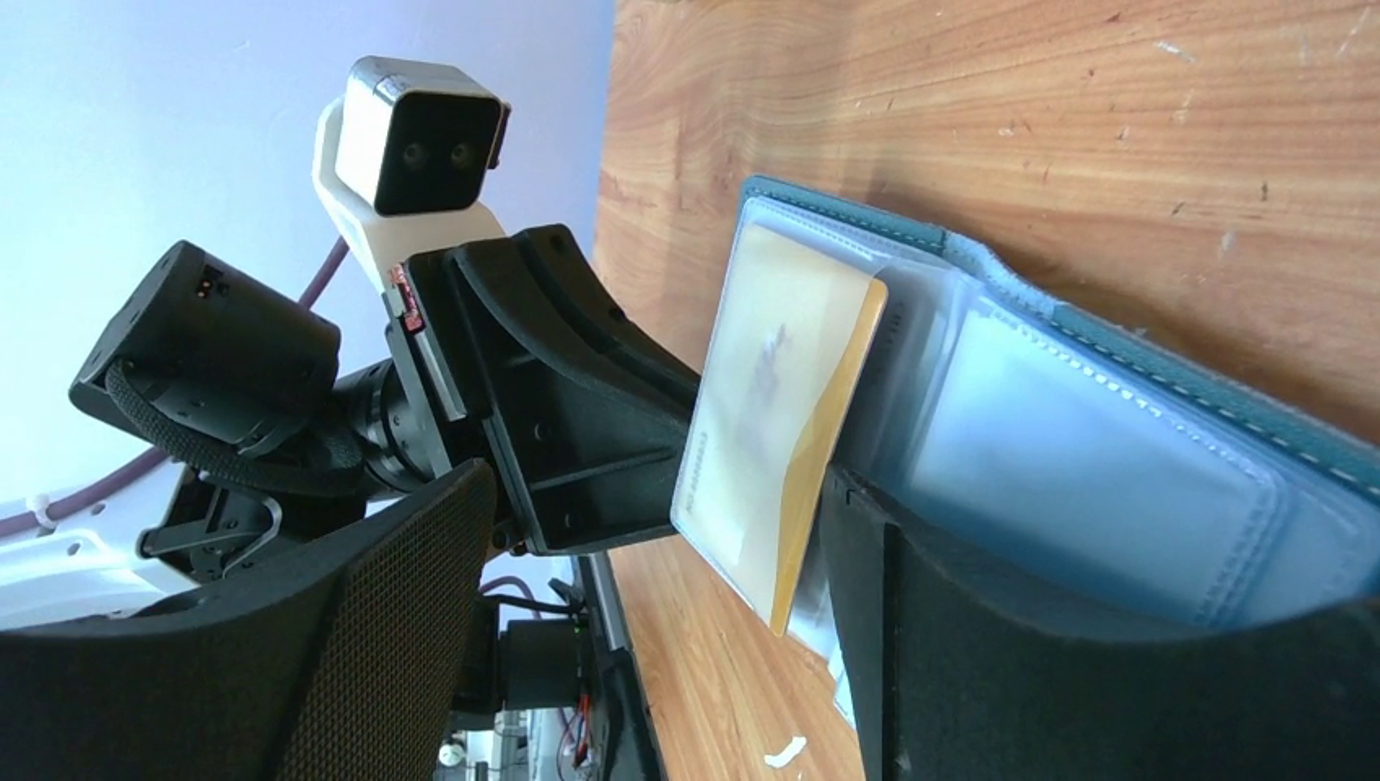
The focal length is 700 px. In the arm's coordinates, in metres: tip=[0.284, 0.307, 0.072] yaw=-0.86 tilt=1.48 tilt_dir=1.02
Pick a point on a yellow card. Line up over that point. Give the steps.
Yellow card: at (781, 407)
Spot straight below the gripper: (768, 487)
Error right in the picture: about 0.011 m
Error up in the picture: about 0.016 m
Picture right, in the arm's axes = (cos(yaw), sin(yaw)) = (cos(-0.86), sin(-0.86)) = (0.652, -0.758)
Picture up, in the arm's axes = (-sin(yaw), cos(yaw)) = (0.758, 0.652)
Move = error right * picture right + error up * picture up = 0.011 * (0.652, -0.758) + 0.016 * (0.758, 0.652) = (0.019, 0.002) m
Target = tip + move = (0.284, 0.307) + (0.019, 0.002) = (0.303, 0.309) m
Distance to move = sqrt(0.019^2 + 0.002^2) = 0.019 m
Lined up already (within 0.02 m)? 0.019 < 0.02, so yes
